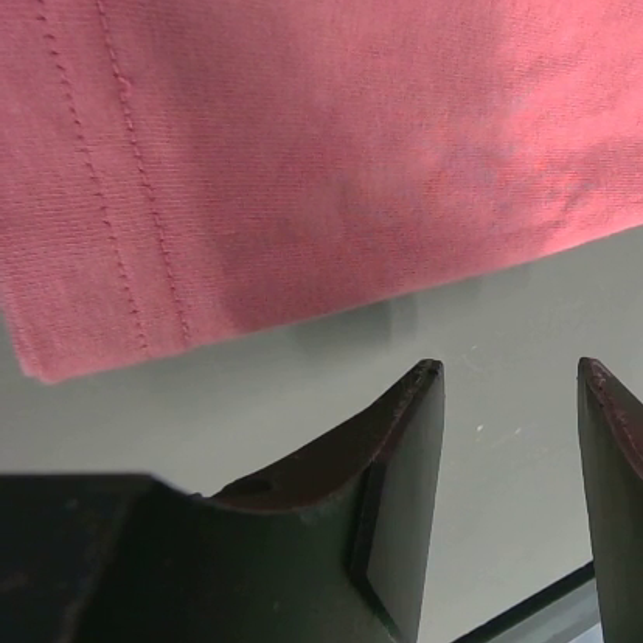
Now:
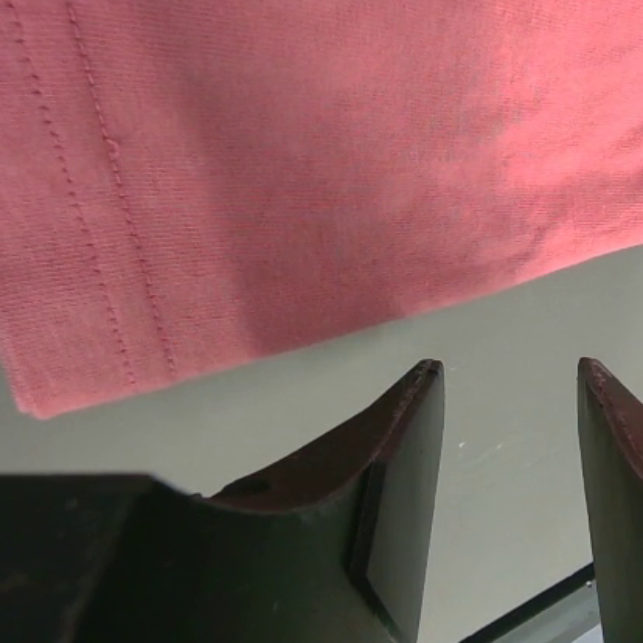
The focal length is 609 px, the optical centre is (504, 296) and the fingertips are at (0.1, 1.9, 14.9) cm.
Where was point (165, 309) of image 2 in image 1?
[179, 268]
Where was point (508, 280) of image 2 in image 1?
[538, 250]
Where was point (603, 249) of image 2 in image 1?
[635, 220]
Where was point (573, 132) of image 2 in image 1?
[609, 93]
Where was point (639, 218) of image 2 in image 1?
out of view
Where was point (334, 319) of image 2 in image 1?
[358, 284]
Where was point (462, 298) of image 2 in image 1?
[491, 268]
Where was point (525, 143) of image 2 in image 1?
[559, 103]
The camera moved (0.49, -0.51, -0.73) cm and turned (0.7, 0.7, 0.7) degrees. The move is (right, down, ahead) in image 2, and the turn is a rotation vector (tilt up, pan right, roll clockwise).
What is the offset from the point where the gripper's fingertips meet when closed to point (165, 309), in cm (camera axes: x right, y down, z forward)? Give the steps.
In image 1: (179, 268)
Lens distortion: small
Corrected for the turn = (179, 268) rotated by (-0.7, -0.7, -0.7) degrees = (169, 279)
Disparity in y = 279 - 309 = -30 px
Pixels from centre = 279 - 296 = -17 px
Depth = (focal length * move down - pixels from centre * move ahead) / disparity = (609 * (-0.51) - (-17) * (-0.73)) / (-30) = (-310.59 - 12.41) / (-30) = -323 / (-30) = 10.8 cm
Right of the camera = (x - centre x) * depth / focal length = (165 - 504) * 10.8 / 609 = -6.0 cm
Down from the camera = (y - centre y) * depth / focal length = (309 - 296) * 10.8 / 609 = 0.2 cm
Offset = (right, down, depth) - fingertips = (-6.0, 0.2, 10.8) - (0.1, 1.9, 14.9) = (-6.1, -1.7, -4.1) cm
Would closing now pinch that exact spot? no
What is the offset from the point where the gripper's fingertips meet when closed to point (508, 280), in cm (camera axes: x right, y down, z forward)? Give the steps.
In image 1: (538, 250)
Lens distortion: small
Corrected for the turn = (538, 250) rotated by (-0.7, -0.7, -0.7) degrees = (530, 257)
Disparity in y = 257 - 280 = -23 px
Pixels from centre = 257 - 296 = -39 px
Depth = (focal length * move down - pixels from centre * move ahead) / disparity = (609 * (-0.51) - (-39) * (-0.73)) / (-23) = (-310.59 - 28.47) / (-23) = -339.06 / (-23) = 14.7 cm
Right of the camera = (x - centre x) * depth / focal length = (508 - 504) * 14.7 / 609 = 0.1 cm
Down from the camera = (y - centre y) * depth / focal length = (280 - 296) * 14.7 / 609 = -0.4 cm
Offset = (right, down, depth) - fingertips = (0.1, -0.4, 14.7) - (0.1, 1.9, 14.9) = (0.0, -2.3, -0.2) cm
Would closing now pinch that exact spot? no
